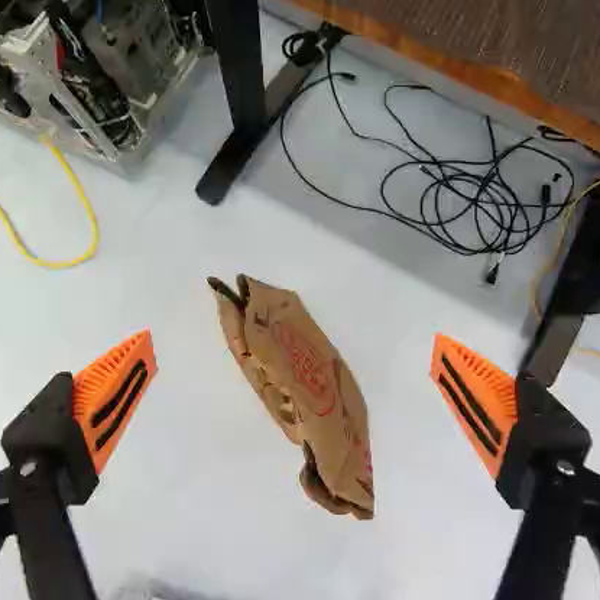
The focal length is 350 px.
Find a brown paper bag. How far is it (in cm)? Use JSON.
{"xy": [295, 369], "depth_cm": 53.3}
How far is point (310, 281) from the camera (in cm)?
83.0
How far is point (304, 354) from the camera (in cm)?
61.0
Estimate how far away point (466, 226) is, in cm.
87.6
